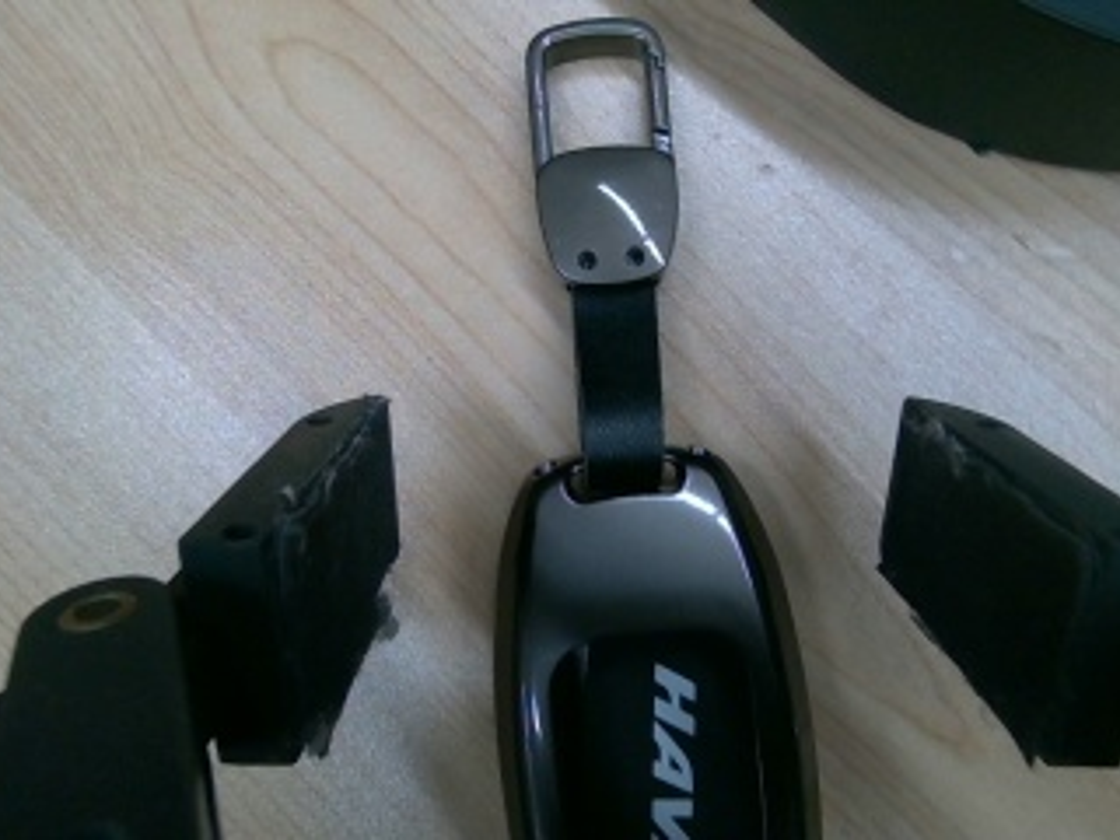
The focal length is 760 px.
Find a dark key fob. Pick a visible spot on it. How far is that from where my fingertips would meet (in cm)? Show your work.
Where the fingertips would meet: pixel (639, 464), depth ≈ 11.2 cm
Dark key fob: pixel (656, 740), depth ≈ 10.1 cm
Forward = object depth - fingertip depth = 10.1 - 11.2 = -1.1 cm
Right of the fingertips ≈ 0.1 cm
Down from the fingertips ≈ 3.6 cm
Straight-line distance = sqrt(forward^2 + right^2 + down^2) = sqrt((-1.1)^2 + 0.1^2 + 3.6^2) = 3.8 cm
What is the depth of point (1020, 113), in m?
0.106
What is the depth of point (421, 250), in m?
0.120
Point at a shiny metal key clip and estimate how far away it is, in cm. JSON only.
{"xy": [603, 183], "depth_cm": 11.0}
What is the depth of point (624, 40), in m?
0.119
